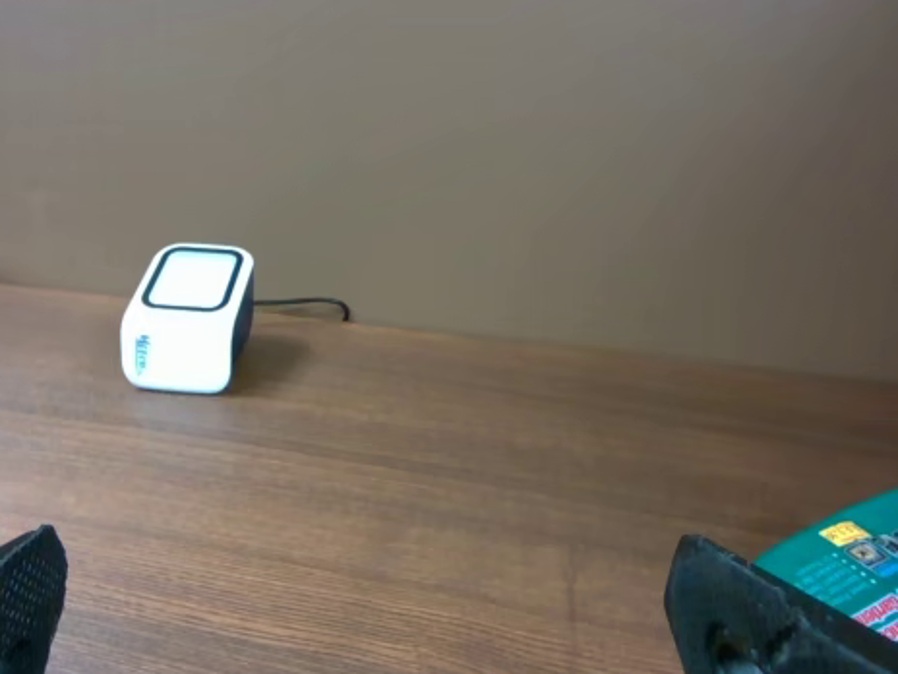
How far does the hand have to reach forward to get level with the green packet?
0.165 m
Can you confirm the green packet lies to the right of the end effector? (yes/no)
yes
